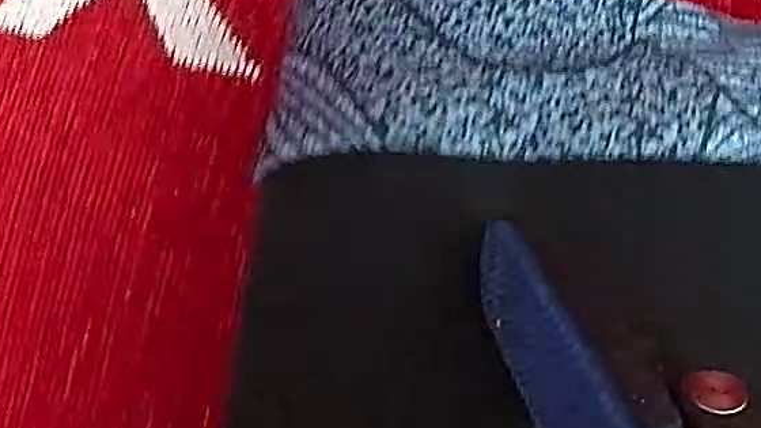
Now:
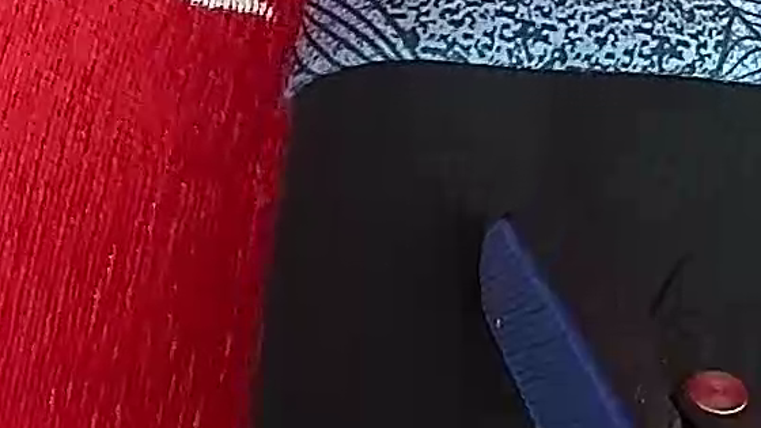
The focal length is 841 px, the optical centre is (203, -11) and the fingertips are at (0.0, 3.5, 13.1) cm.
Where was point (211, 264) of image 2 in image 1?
[189, 335]
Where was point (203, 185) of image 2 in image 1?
[182, 253]
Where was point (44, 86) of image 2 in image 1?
[20, 143]
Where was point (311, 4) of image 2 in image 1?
[283, 83]
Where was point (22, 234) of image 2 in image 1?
out of view
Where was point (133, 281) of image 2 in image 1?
[110, 350]
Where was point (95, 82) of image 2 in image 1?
[73, 142]
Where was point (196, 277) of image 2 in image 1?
[173, 349]
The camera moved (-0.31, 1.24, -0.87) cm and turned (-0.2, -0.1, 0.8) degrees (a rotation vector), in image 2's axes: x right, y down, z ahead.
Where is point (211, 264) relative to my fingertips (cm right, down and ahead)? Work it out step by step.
Same point in image 1: (189, 335)
Lens distortion: too large to triangulate
Depth ≈ 17.5 cm
Right of the camera ≈ 0.2 cm
Down from the camera ≈ 5.9 cm
From the fingertips = (right, down, depth) - fingertips = (0.2, 5.9, 17.5) - (0.0, 3.5, 13.1) = (0.2, 2.4, 4.4) cm
Between the fingers? no
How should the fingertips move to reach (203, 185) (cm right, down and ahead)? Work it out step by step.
Same point in image 1: (182, 253)
Lens distortion: too large to triangulate
Depth ≈ 18.3 cm
Right of the camera = (x - centre x) * depth / focal length = (203 - 203) * 18.3 / 841 = 0.0 cm
Down from the camera = (y - centre y) * depth / focal length = (185 - (-11)) * 18.3 / 841 = 4.3 cm
From the fingertips = (right, down, depth) - fingertips = (0.0, 4.3, 18.3) - (0.0, 3.5, 13.1) = (0.0, 0.8, 5.2) cm
Between the fingers? no
